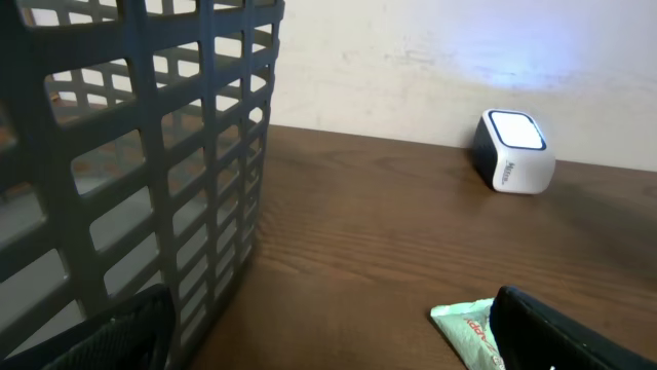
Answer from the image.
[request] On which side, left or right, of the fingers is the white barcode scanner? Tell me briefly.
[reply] Right, no doubt.
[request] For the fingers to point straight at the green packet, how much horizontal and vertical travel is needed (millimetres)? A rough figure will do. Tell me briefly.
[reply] Roughly 110 mm right and 147 mm down.
